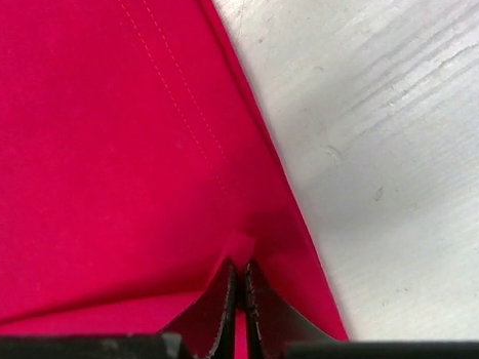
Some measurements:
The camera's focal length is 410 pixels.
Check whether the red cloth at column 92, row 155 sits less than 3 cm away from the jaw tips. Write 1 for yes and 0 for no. 0
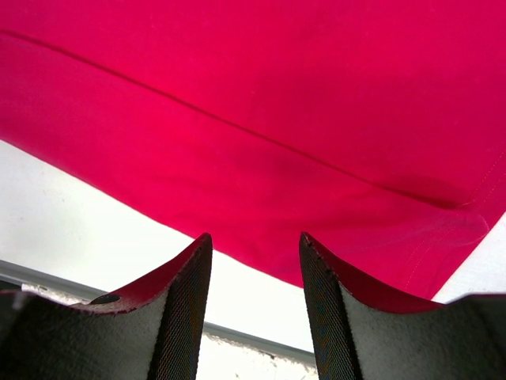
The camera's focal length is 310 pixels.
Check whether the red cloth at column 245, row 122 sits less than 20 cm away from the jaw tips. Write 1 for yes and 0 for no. 1
